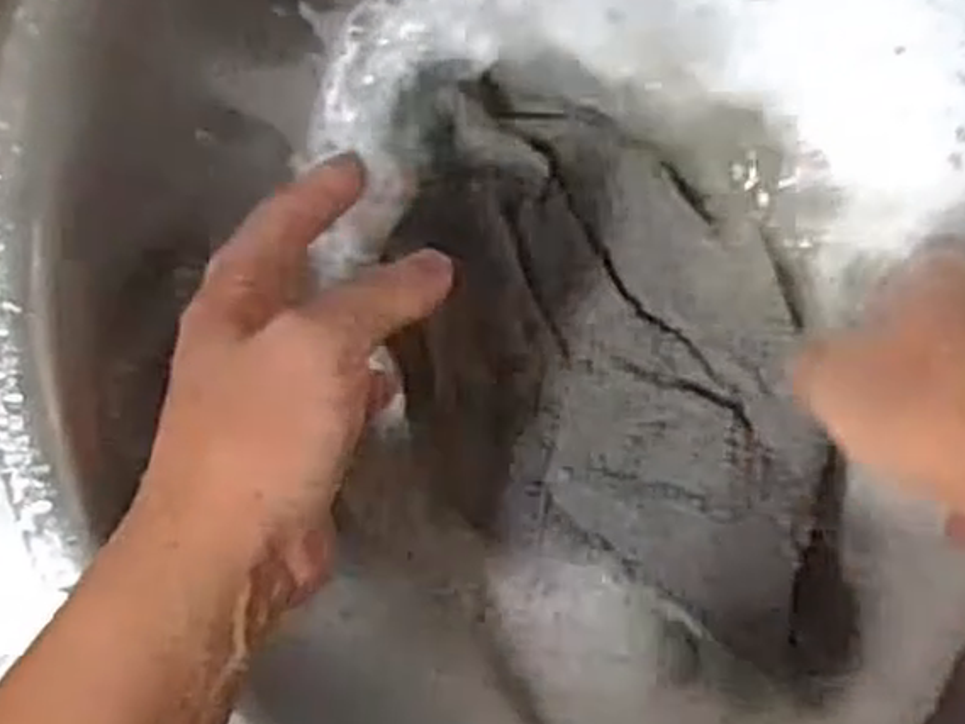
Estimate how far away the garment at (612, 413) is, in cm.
49.6
